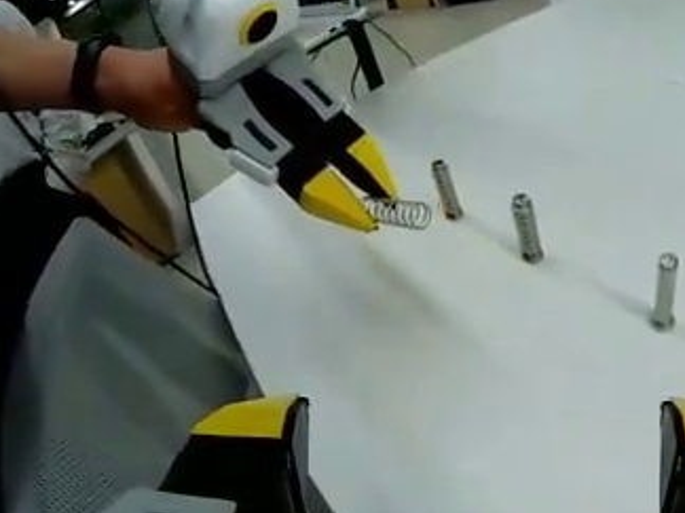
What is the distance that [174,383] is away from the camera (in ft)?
1.13

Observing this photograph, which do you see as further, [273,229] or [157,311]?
[273,229]

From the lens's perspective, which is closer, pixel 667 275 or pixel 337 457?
pixel 667 275

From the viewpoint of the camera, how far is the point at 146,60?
278 millimetres

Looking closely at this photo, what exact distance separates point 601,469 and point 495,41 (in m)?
0.78

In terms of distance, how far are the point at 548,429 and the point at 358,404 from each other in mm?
126

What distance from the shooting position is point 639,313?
0.24m

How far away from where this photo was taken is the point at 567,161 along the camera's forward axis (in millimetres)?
386

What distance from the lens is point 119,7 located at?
5217mm

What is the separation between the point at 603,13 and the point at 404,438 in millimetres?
871

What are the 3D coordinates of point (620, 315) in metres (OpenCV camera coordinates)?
(0.175, 0.042, 0.246)

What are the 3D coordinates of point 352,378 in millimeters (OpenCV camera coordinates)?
(4, 87, 312)

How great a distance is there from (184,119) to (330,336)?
0.20 m

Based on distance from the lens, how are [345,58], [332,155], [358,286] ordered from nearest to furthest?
[332,155], [358,286], [345,58]

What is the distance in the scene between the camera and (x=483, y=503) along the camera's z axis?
20.7 centimetres

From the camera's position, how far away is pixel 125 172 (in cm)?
213.5

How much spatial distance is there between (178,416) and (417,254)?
0.24 m

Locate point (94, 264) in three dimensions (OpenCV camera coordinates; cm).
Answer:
(-22.3, 1.3, 35.3)

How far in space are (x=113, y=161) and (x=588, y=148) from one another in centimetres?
223.8

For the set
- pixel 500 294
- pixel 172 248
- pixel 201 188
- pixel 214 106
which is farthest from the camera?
pixel 201 188

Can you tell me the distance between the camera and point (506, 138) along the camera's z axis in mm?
462

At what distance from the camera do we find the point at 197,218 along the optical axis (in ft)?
2.11

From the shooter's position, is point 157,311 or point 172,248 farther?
point 172,248
